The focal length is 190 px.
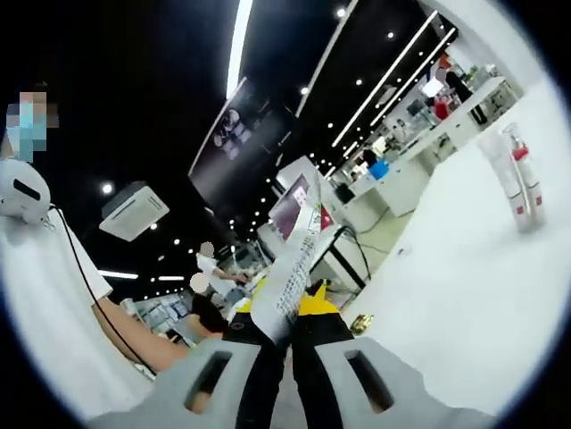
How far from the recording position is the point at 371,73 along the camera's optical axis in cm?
333.1

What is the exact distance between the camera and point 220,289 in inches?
83.08

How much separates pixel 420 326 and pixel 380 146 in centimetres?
600.7

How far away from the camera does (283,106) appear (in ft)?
1.953

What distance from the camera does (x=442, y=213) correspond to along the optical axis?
1.521 ft

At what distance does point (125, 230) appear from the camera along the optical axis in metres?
1.988

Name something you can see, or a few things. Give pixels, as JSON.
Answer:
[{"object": "pale crinkled packet", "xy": [294, 268]}]

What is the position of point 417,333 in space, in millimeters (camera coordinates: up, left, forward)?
(-206, -218, 209)

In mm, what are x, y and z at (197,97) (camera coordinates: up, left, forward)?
(1359, 1077, 1789)

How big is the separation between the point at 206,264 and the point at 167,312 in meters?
3.894

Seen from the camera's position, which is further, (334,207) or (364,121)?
(364,121)

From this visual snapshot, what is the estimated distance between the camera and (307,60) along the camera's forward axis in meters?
2.163

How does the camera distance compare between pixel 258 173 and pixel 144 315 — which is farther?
pixel 144 315

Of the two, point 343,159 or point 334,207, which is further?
point 343,159

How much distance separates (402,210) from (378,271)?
2.716 m

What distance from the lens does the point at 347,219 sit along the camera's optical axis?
399.3 centimetres

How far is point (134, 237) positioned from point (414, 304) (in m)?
3.376

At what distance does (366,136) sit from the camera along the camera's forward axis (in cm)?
541.6
